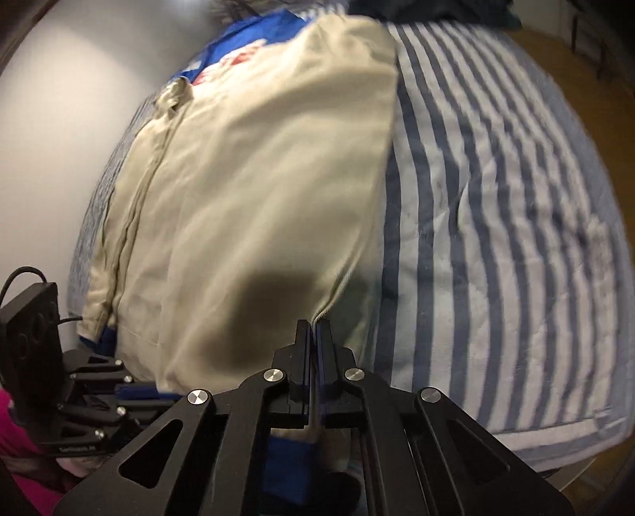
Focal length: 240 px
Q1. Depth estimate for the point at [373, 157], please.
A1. Maybe 6in.

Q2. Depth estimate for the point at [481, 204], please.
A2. Maybe 5in.

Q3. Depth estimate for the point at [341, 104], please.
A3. Maybe 7in.

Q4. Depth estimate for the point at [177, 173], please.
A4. Maybe 10in.

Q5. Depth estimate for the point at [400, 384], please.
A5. Maybe 4in.

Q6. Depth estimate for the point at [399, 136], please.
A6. Maybe 6in.

